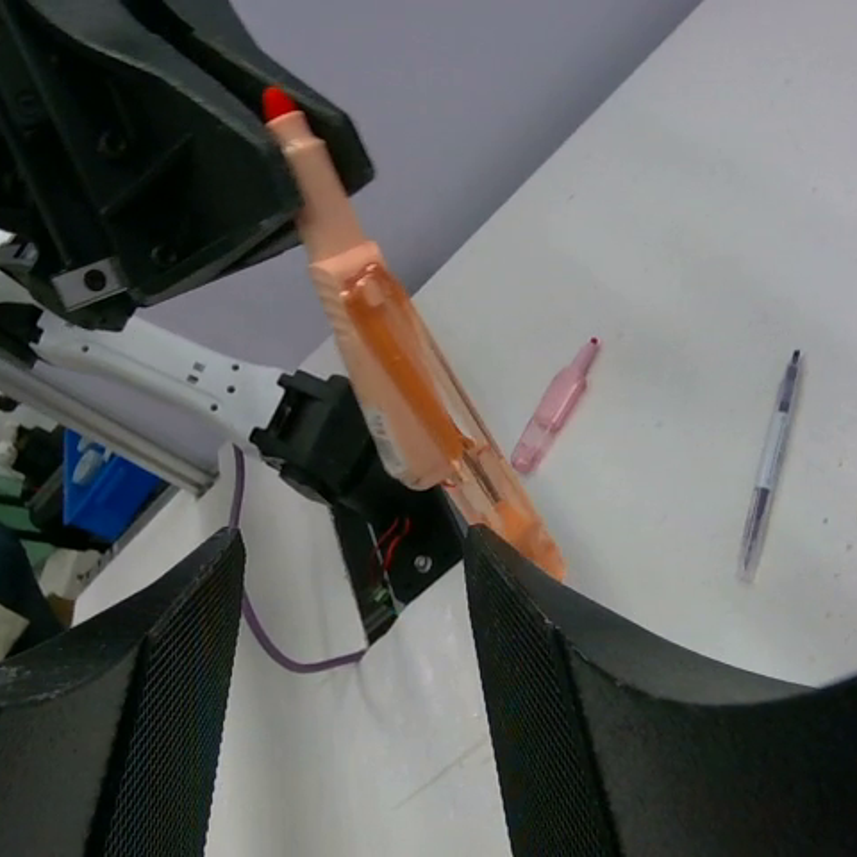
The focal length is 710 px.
Could you tell me how far to the left or right the orange marker at (432, 441) is from the fingers? Reply in plain English.

Relative to the jaws, the side-to-side position of the orange marker at (432, 441) is 15 millimeters to the right.

